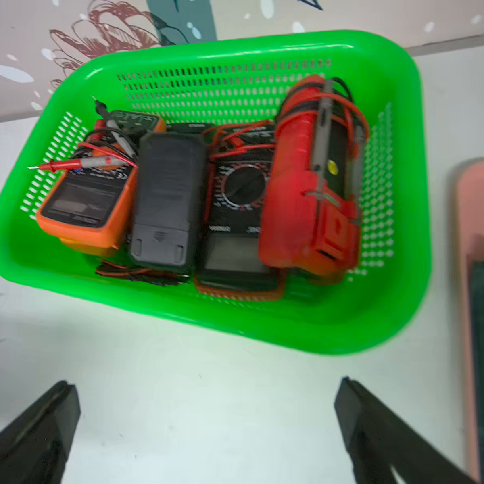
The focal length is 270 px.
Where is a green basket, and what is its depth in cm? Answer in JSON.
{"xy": [226, 81], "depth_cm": 30.9}
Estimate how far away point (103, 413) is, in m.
0.27
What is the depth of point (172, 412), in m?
0.26
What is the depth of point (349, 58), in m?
0.25
